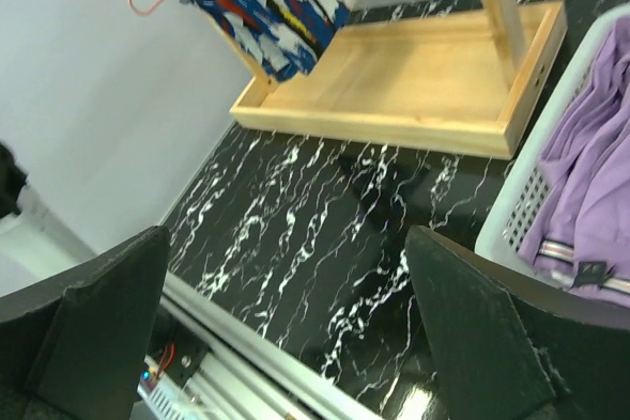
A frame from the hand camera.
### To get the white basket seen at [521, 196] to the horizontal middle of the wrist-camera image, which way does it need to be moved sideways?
Left.

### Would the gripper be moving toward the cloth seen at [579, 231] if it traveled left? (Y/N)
N.

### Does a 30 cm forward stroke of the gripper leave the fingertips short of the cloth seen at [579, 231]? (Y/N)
N.

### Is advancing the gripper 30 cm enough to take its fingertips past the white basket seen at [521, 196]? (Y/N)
Y.

